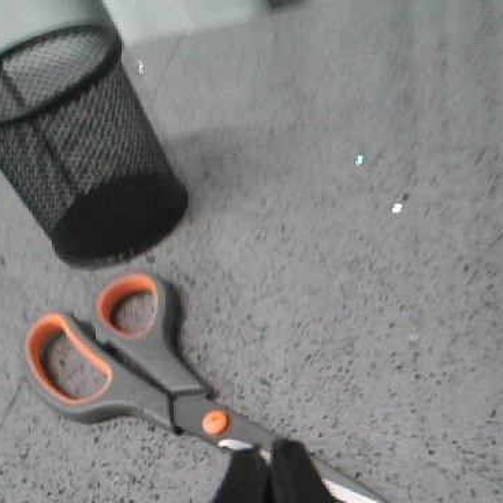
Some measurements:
[request] Which way, left or right, would I slide the gripper in a photo edit to move it toward the scissors at <149, 386>?
[reply] left
[request] In photo terms, if a rope tied to the scissors at <149, 386> is pulled leftwards, does the scissors at <149, 386> move toward the centre or away from the centre?
[reply] away from the centre
